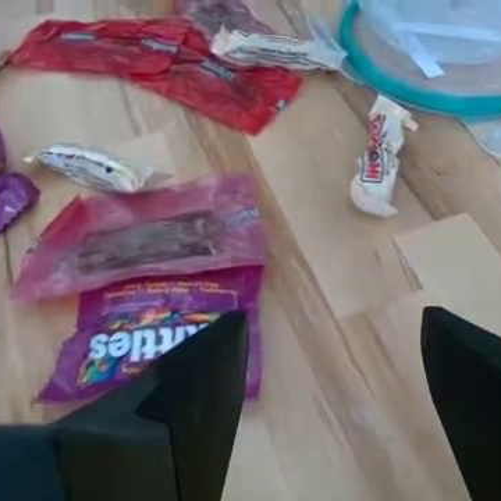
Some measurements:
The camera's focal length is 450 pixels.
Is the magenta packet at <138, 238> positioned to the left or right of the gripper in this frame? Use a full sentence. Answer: Measured against the claw, the magenta packet at <138, 238> lies left.
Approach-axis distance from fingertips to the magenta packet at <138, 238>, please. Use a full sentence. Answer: The remaining forward travel before the fingers are even with the magenta packet at <138, 238> is 10.0 centimeters.
